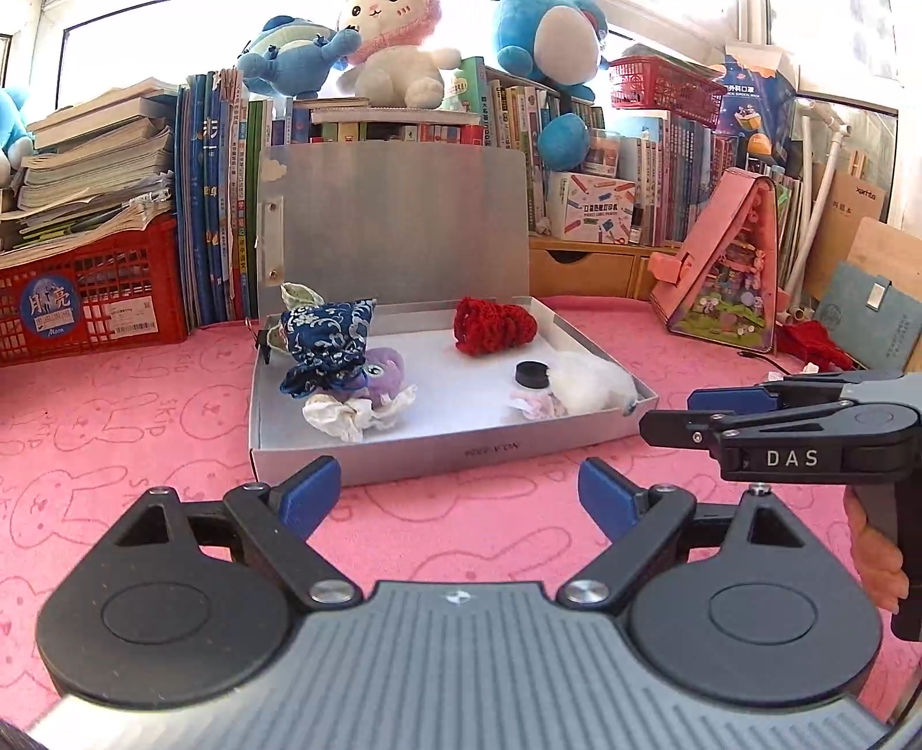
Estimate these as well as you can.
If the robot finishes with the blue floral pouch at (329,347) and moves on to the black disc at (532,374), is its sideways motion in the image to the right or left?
right

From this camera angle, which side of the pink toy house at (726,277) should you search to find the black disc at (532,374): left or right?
left

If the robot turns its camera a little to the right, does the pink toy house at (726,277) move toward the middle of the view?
yes

